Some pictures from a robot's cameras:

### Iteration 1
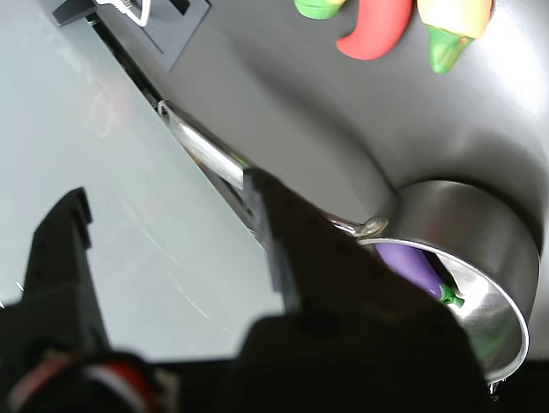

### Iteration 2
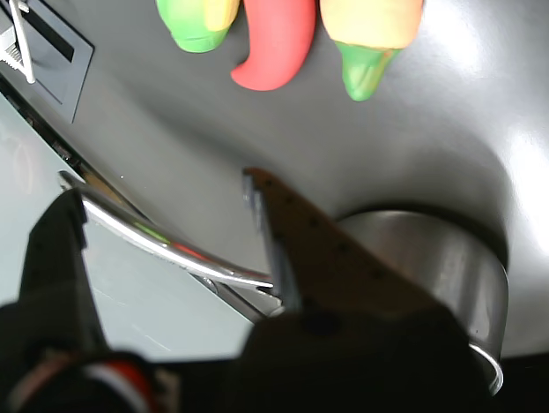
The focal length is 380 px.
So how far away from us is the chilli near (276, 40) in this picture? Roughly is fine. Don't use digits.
seven inches
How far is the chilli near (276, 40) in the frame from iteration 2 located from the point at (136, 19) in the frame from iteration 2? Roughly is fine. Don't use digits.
six inches
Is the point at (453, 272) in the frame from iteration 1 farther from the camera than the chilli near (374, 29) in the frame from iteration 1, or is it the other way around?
the point at (453, 272) in the frame from iteration 1
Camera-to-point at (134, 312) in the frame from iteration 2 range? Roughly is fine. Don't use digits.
nineteen inches
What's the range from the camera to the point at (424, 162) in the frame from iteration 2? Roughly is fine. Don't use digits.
ten inches
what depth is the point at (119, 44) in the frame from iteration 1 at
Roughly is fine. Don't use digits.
twenty inches
